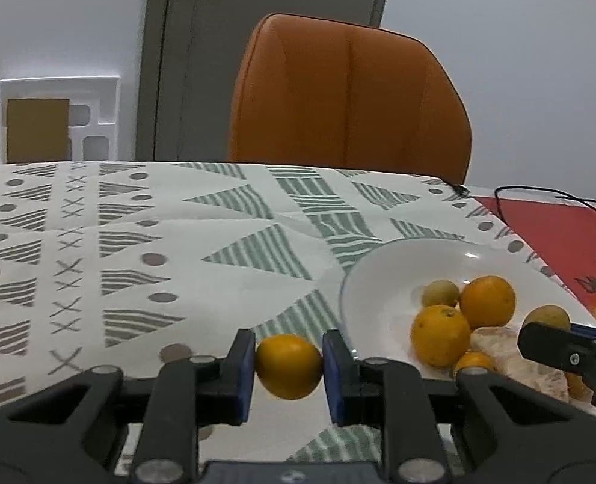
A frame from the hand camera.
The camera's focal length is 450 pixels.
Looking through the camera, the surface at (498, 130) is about one thousand one hundred six millimetres away.
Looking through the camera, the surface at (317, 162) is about seven hundred fifty-nine millimetres away.
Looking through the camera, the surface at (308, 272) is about three hundred thirty-three millimetres away.
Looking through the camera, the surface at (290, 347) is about one hundred thirty millimetres away.
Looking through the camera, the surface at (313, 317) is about two hundred ninety-three millimetres away.
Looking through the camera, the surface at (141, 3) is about one thousand three hundred twenty-seven millimetres away.
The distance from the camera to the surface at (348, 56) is seven hundred fifty millimetres.
